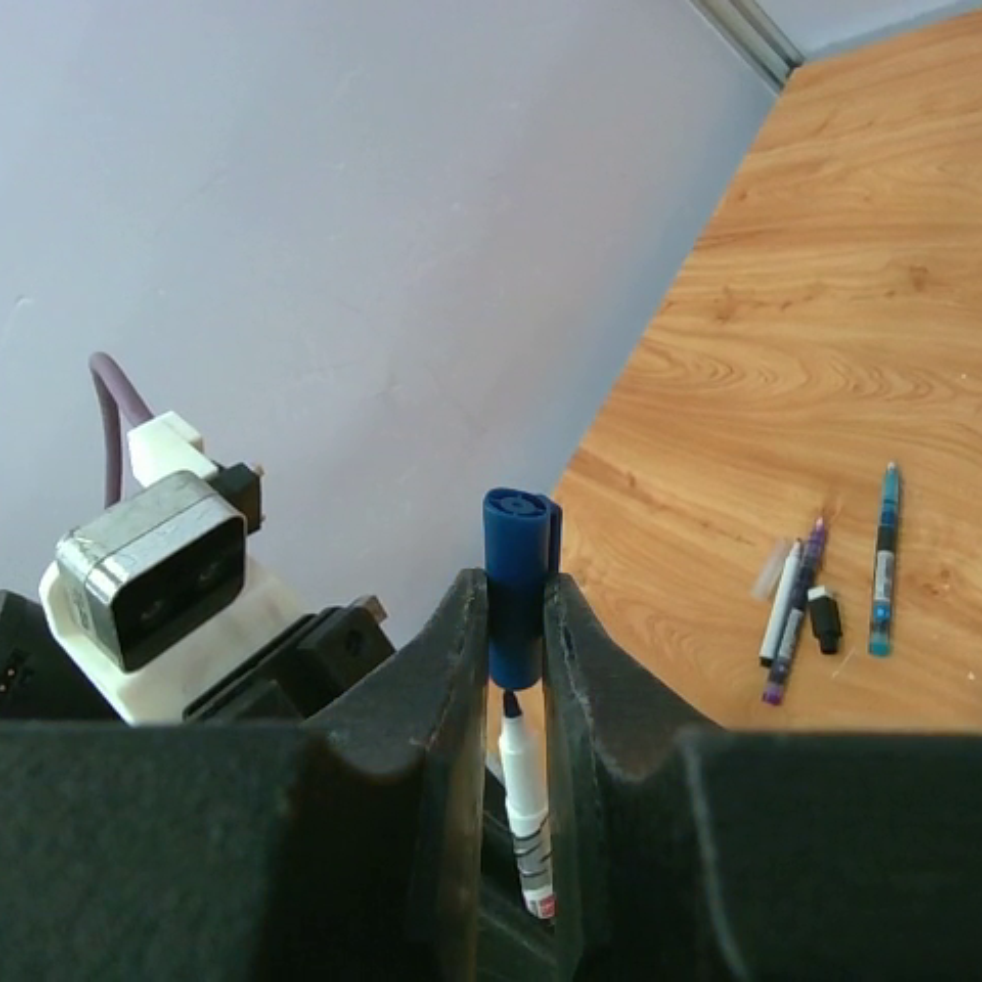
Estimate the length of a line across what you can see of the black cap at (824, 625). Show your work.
Physical span ≈ 3.8 cm
Edges: (820, 587), (828, 652)
Apparent span = √((828 - 820)² + (652 - 587)²) = 65 px
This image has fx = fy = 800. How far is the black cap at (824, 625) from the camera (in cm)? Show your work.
Distance from the camera = focal length · physical span / apparent span = 800 · 3.8 / 65 = 46.8 cm
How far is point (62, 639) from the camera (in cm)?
21.4
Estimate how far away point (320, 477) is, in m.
0.757
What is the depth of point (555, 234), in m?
0.791
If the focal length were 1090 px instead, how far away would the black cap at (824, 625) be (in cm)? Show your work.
Distance from the camera = focal length · physical span / apparent span = 1090 · 3.8 / 65 = 63.7 cm
